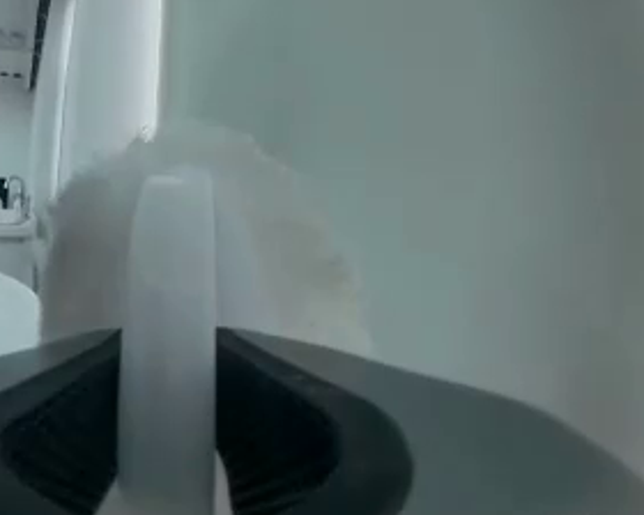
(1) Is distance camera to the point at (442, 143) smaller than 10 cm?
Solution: No.
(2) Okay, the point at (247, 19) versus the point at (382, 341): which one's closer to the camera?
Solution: The point at (382, 341).
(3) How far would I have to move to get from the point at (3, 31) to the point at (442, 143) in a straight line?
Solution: 430.8 cm.
